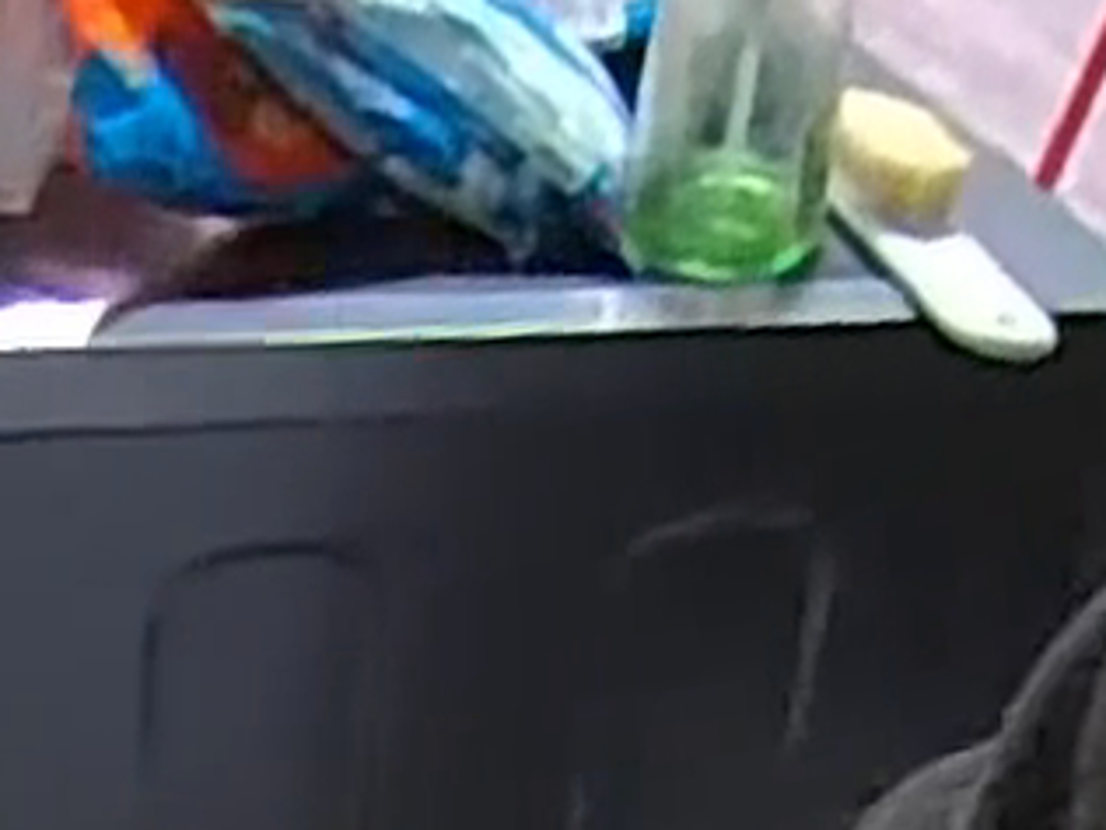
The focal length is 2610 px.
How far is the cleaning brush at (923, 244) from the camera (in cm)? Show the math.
Edge pixels: (836, 108), (1056, 350)
Actual span across the view: about 10.4 cm
Apparent span = sqrt((1056 - 836)^2 + (350 - 108)^2) = 327 px
Depth = focal length * actual span / apparent span = 2610 * 10.4 / 327 = 83.0 cm
